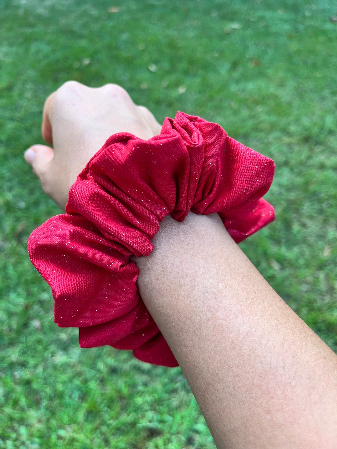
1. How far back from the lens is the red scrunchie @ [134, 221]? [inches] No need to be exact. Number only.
8
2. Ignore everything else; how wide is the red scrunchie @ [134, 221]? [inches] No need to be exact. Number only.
5
